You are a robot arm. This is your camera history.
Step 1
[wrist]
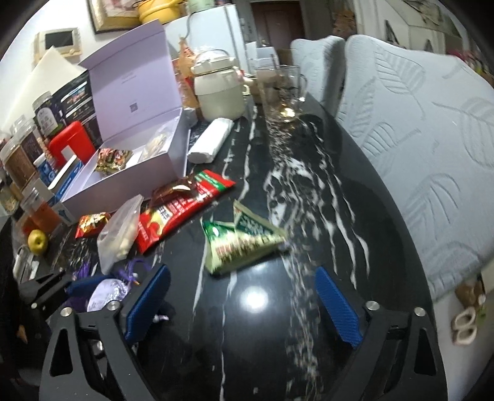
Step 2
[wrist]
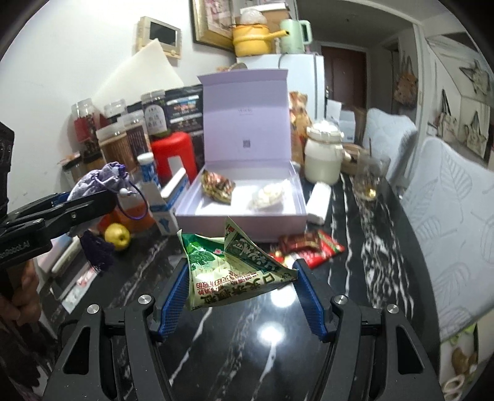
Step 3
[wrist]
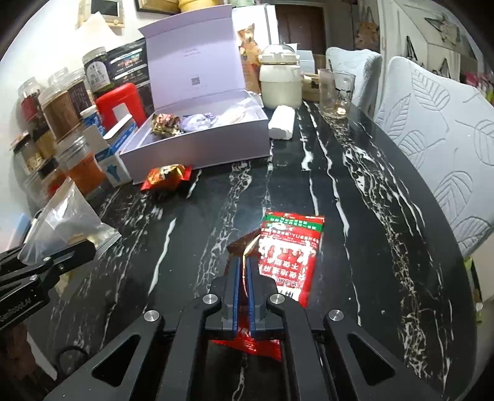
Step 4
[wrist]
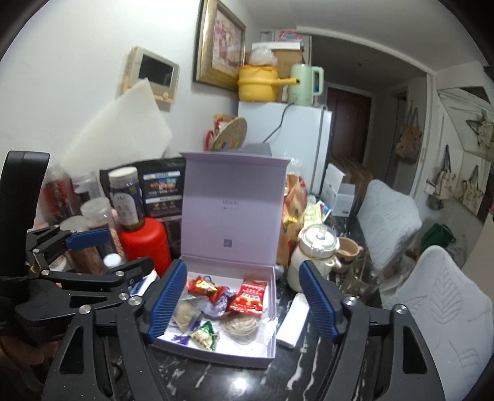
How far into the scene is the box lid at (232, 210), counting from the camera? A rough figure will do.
0.41 meters
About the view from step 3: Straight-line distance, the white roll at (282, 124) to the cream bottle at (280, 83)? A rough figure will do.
0.13 meters
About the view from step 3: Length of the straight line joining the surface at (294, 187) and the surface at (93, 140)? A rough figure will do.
0.30 meters
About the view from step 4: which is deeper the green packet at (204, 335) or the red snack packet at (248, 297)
the red snack packet
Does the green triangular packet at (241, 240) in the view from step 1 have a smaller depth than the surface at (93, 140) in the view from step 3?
yes
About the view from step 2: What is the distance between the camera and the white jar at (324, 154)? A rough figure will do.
0.40 meters
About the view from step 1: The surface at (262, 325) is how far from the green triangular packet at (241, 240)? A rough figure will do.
0.07 meters
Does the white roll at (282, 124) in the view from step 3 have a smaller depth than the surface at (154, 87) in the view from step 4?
yes
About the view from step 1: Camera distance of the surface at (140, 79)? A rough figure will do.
0.31 meters
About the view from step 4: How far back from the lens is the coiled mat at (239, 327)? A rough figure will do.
0.31 meters
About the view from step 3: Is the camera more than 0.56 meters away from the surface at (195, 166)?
no
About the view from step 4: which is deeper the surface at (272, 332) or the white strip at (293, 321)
the white strip at (293, 321)
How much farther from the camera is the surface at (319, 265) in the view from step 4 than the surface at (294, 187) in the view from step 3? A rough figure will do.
0.14 meters
